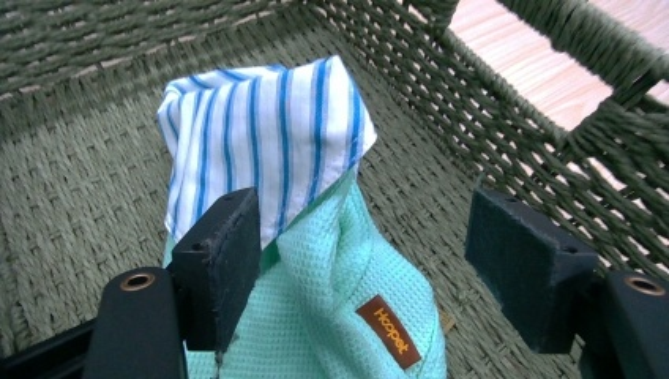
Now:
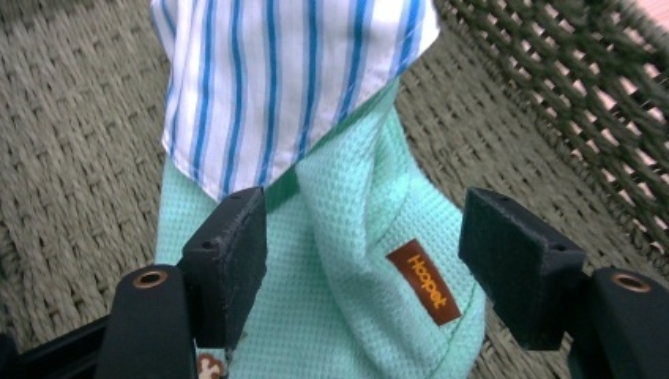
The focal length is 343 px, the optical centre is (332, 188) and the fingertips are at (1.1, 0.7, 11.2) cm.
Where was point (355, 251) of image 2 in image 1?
[324, 307]
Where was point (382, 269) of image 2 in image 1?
[352, 322]
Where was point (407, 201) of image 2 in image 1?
[371, 262]
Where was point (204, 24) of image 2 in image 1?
[202, 132]
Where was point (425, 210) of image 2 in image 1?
[386, 269]
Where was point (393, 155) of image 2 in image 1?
[357, 224]
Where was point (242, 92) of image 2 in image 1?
[232, 183]
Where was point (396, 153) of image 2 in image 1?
[360, 223]
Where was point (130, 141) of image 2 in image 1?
[134, 222]
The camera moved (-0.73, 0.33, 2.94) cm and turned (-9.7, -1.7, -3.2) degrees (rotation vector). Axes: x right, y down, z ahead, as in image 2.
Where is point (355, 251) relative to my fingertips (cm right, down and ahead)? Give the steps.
Match in image 1: (324, 307)
Lens distortion: small
With the camera's turn undone = (324, 307) rotated by (9.7, 1.7, 3.2) degrees = (330, 245)
Shift in x = 330 - 355 = -25 px
Pixels from centre = 330 - 332 = -2 px
Depth = (focal length × move right - pixels from centre × move ahead) / shift = (343 × (-0.73) - (-2) × 2.94) / (-25) = (-250.39 - (-5.88)) / (-25) = -244.51 / (-25) = 9.8 cm
Right of the camera = (x - centre x) × depth / focal length = (355 - 332) × 9.8 / 343 = 0.7 cm
Down from the camera = (y - centre y) × depth / focal length = (251 - 188) × 9.8 / 343 = 1.8 cm
Offset = (right, down, depth) - fingertips = (0.7, 1.8, 9.8) - (1.1, 0.7, 11.2) = (-0.4, 1.1, -1.4) cm
Between the fingers? yes
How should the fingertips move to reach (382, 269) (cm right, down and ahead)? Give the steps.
Match in image 1: (352, 322)
Lens distortion: small
With the camera's turn undone = (352, 322) rotated by (9.7, 1.7, 3.2) degrees = (355, 260)
Shift in x = 355 - 382 = -27 px
Pixels from centre = 355 - 332 = 23 px
Depth = (focal length × move right - pixels from centre × move ahead) / shift = (343 × (-0.73) - 23 × 2.94) / (-27) = (-250.39 - 67.62) / (-27) = -318.01 / (-27) = 11.8 cm
Right of the camera = (x - centre x) × depth / focal length = (382 - 332) × 11.8 / 343 = 1.7 cm
Down from the camera = (y - centre y) × depth / focal length = (269 - 188) × 11.8 / 343 = 2.8 cm
Offset = (right, down, depth) - fingertips = (1.7, 2.8, 11.8) - (1.1, 0.7, 11.2) = (0.6, 2.1, 0.6) cm
Between the fingers? no
